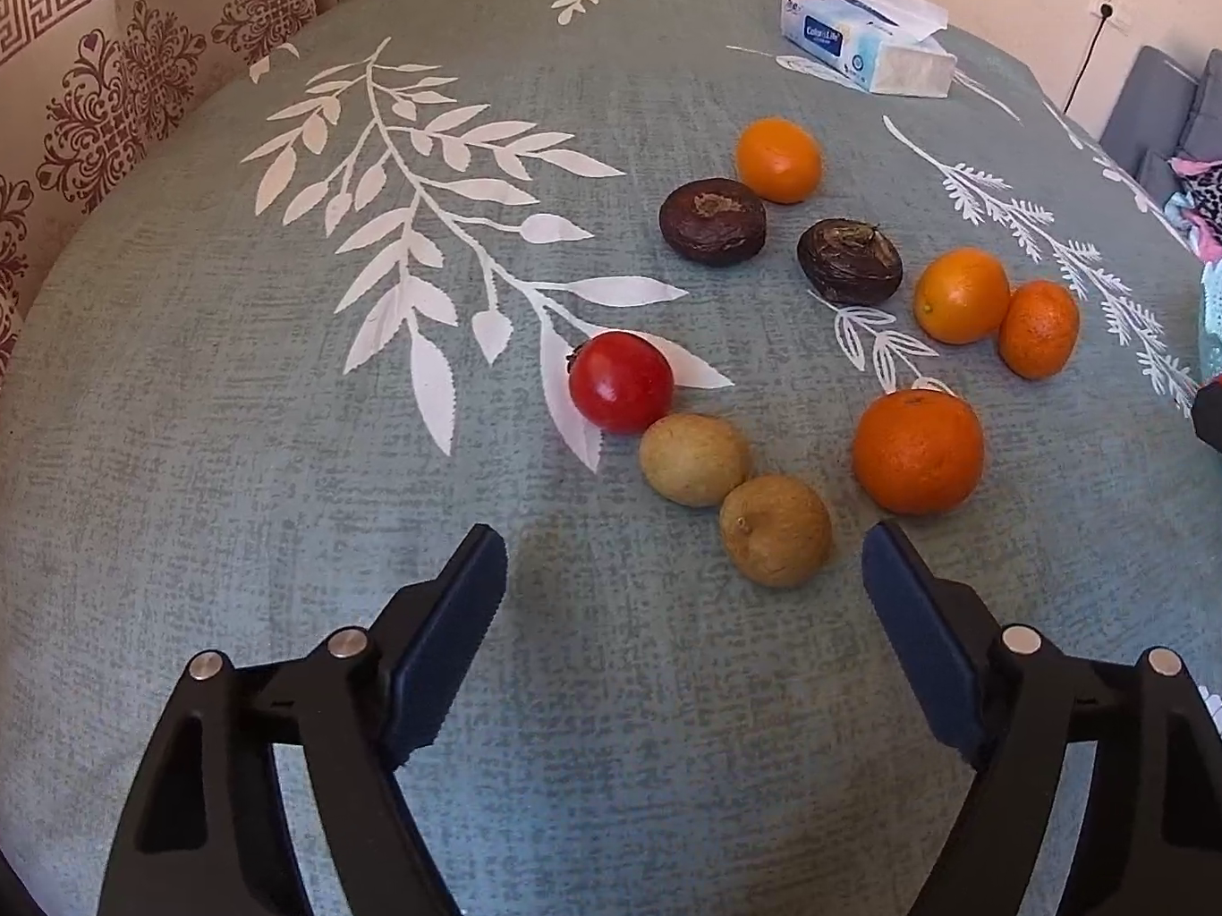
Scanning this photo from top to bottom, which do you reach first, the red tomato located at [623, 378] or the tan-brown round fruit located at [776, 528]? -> the red tomato
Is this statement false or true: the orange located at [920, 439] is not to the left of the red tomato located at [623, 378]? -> true
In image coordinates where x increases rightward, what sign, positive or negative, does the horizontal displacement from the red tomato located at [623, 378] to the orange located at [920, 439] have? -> positive
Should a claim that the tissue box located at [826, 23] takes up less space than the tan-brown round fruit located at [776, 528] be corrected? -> yes
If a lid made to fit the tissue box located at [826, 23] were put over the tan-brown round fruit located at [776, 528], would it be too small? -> no
